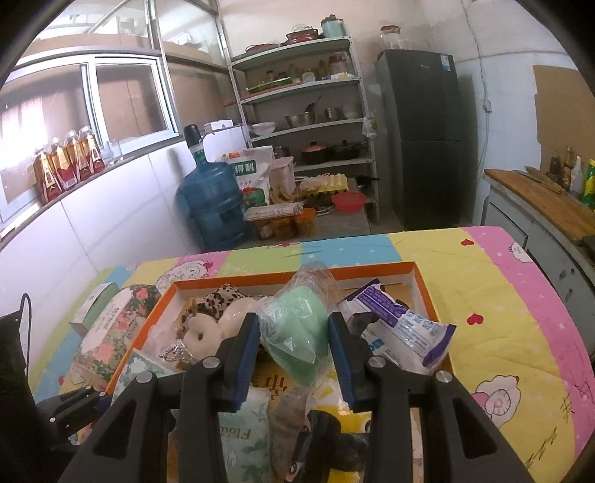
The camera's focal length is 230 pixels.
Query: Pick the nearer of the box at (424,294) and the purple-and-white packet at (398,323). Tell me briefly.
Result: The purple-and-white packet is closest.
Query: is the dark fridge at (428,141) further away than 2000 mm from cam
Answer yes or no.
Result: No.
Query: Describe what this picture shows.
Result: Black gripper jaws hold a light green item in clear plastic over an orange-edged box of assorted things on a colorful tablecloth, with a water jug, metal shelves and a dark fridge in the room behind.
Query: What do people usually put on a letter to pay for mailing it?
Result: A postage stamp
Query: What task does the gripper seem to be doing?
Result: Picking up or placing a plastic-wrapped green item at a box
